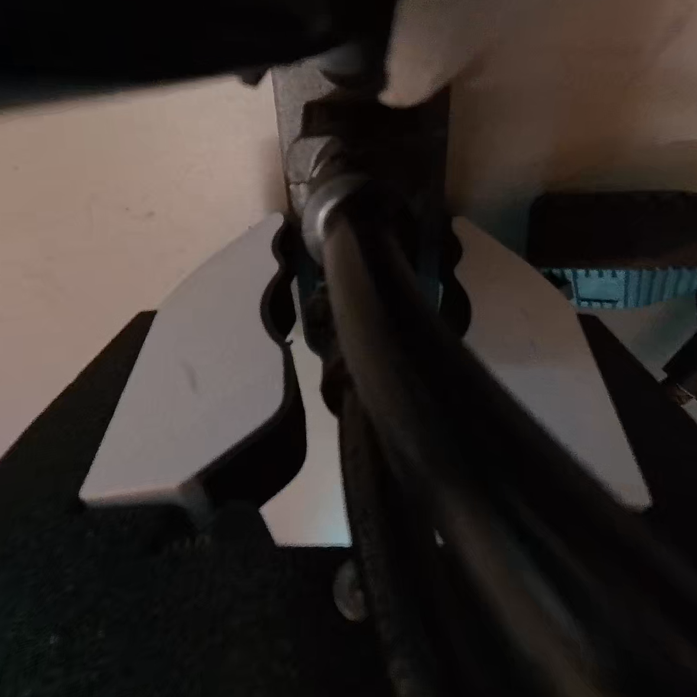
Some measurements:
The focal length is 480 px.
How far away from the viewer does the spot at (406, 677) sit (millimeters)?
49 millimeters
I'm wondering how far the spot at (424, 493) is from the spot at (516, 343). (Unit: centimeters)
4.3 centimeters
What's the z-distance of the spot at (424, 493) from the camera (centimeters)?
5.2 centimeters
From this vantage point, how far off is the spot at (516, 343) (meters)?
0.085 meters
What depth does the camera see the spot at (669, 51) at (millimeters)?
103 millimeters
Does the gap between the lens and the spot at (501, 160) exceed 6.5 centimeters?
Yes
